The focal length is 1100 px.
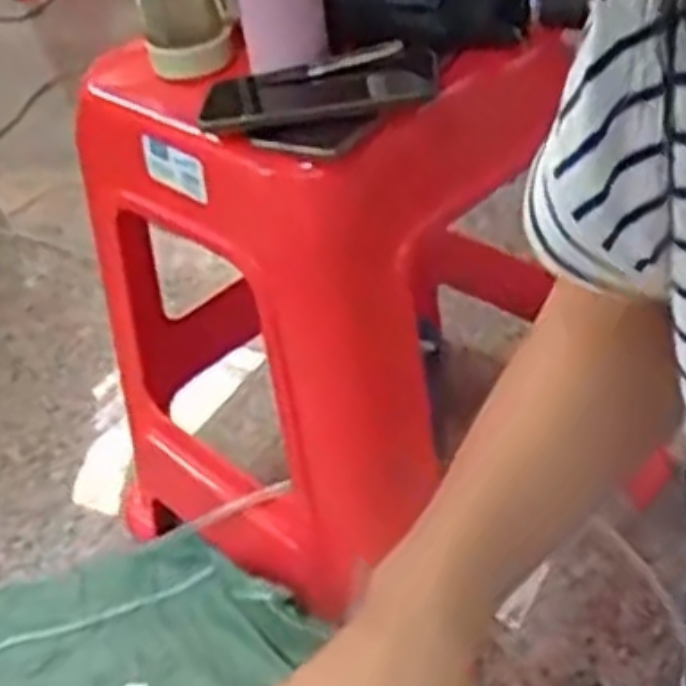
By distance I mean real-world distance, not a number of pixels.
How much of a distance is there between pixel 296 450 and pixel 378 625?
40.2 centimetres

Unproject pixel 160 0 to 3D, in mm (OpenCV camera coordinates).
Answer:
(-126, -235, 752)

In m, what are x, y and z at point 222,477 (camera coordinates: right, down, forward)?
(-0.112, 0.125, 1.031)

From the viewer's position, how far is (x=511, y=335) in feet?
4.169

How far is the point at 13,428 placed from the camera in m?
1.249

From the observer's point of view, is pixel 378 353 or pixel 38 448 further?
pixel 38 448

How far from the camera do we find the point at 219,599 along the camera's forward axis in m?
1.002

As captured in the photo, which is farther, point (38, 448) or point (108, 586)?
point (38, 448)

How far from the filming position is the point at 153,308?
39.01 inches

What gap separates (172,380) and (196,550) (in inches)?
6.47

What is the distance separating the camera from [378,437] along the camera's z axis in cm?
77.6

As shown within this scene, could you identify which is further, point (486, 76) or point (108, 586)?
point (108, 586)

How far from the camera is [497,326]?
4.148 feet

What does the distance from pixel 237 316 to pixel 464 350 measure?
27.3cm

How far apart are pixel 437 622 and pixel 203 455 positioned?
0.660m

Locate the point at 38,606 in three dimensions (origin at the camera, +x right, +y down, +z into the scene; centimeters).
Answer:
(-28.9, 24.9, 105.4)

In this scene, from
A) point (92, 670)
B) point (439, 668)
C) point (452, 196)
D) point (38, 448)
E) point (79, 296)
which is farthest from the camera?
point (79, 296)

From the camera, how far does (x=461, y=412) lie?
3.949ft

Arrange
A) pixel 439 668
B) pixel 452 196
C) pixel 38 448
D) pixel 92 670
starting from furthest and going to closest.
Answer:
pixel 38 448 > pixel 92 670 > pixel 452 196 > pixel 439 668

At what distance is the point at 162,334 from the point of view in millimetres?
1025

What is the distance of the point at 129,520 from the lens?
3.700 ft

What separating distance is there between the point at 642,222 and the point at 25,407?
1.050m

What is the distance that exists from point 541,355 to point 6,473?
2.920 ft
